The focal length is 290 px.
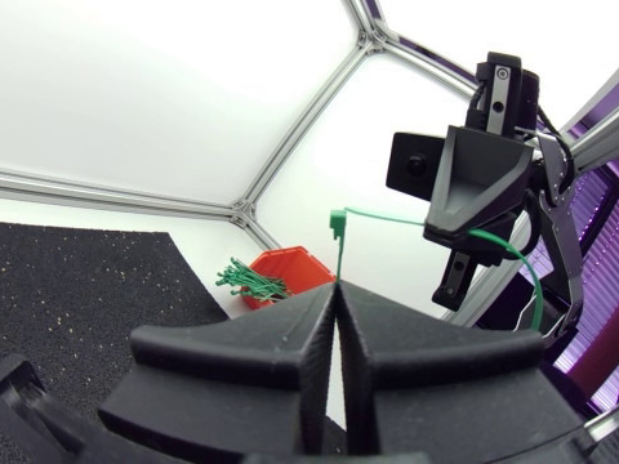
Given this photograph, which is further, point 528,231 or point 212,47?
point 528,231

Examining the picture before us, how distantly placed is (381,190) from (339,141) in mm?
199

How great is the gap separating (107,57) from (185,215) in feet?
1.551

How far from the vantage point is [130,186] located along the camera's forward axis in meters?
0.600

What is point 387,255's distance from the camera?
0.793 metres

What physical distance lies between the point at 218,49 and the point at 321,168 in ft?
1.543

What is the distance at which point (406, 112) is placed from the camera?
762 millimetres

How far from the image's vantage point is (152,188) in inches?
25.94

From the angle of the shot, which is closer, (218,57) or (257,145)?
(218,57)

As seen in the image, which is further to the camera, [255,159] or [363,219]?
[255,159]

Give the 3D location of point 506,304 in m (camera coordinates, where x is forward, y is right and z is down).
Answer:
(1.460, 1.185, 0.473)

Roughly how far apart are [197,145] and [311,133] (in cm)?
37.0

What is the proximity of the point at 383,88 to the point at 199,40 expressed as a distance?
558mm

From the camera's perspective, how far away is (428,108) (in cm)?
73.4

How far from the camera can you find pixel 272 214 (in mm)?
949

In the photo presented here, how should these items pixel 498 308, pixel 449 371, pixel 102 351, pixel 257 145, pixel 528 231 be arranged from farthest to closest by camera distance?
pixel 498 308 → pixel 257 145 → pixel 528 231 → pixel 102 351 → pixel 449 371

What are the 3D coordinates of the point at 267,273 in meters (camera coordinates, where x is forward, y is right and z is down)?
(0.691, -0.101, 0.100)

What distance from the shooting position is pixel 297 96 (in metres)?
0.811

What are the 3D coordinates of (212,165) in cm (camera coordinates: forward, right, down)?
(77.1, -27.4, -18.0)

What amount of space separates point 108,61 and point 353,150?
68.6 cm

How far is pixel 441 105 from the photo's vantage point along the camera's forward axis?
2.351 ft

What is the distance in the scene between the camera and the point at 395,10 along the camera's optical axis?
60.8 cm

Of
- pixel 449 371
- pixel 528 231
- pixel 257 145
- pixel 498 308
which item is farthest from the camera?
pixel 498 308
